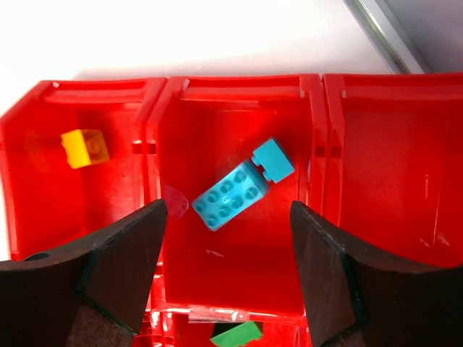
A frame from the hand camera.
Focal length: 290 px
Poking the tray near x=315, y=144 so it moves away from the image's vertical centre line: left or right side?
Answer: left
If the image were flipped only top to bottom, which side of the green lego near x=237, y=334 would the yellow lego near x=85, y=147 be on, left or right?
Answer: left
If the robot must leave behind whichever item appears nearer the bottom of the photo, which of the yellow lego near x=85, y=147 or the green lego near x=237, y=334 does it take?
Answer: the yellow lego
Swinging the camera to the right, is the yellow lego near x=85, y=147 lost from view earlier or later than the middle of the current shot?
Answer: earlier
